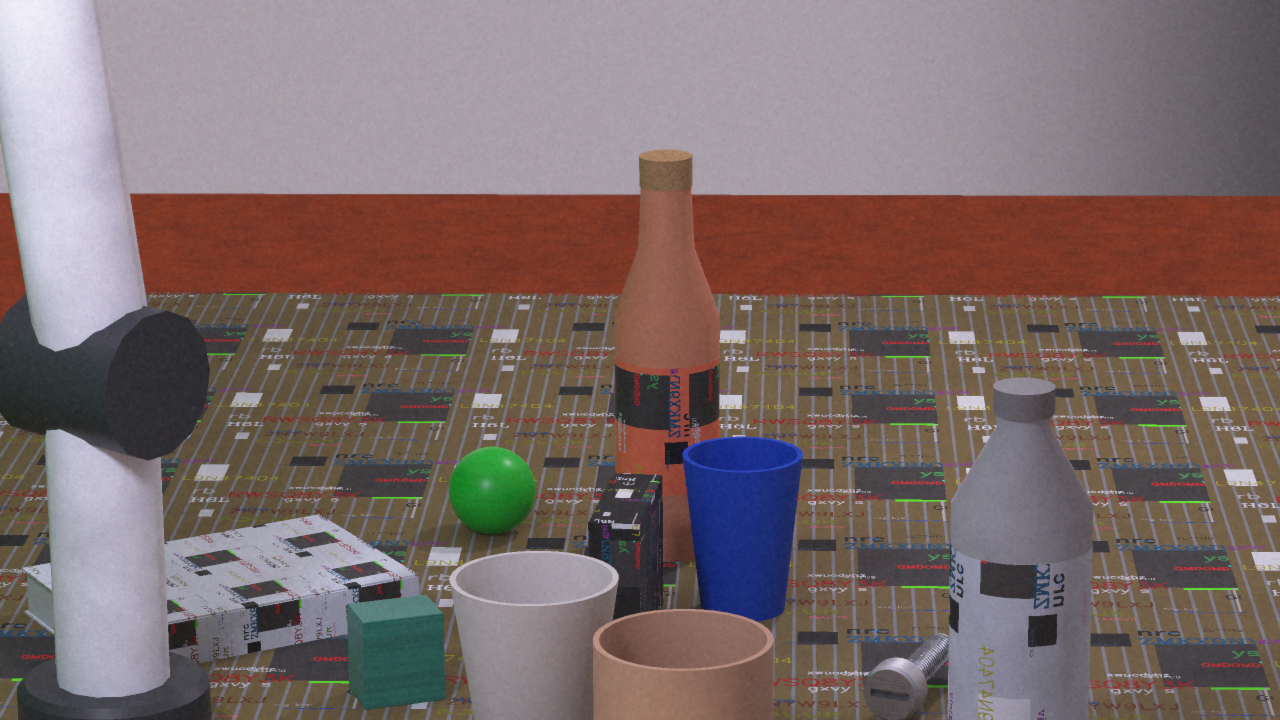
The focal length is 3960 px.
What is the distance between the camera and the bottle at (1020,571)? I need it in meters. 1.89
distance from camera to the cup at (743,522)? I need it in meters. 2.14
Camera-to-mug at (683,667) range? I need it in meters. 1.94
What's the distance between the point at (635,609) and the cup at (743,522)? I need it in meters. 0.08
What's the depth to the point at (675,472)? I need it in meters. 2.25
